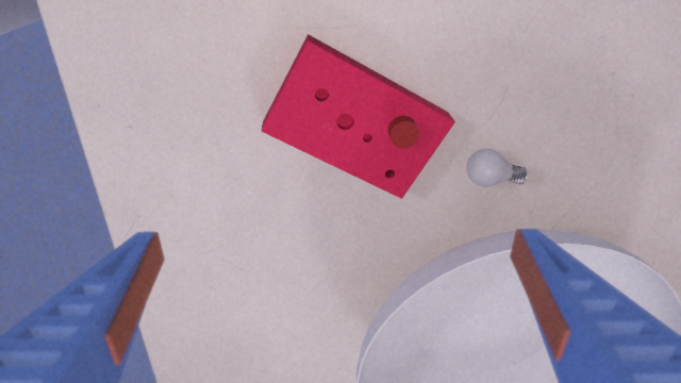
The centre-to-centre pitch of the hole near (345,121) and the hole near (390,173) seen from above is 4.5 cm.
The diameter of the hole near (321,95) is 0.8 cm.
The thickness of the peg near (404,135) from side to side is 1.7 cm.
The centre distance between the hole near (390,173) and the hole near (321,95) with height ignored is 6.7 cm.
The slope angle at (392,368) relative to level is 36°.
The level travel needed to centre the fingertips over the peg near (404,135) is 7.0 cm.
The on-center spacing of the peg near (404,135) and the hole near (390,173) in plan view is 3.1 cm.
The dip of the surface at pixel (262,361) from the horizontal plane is 0°.
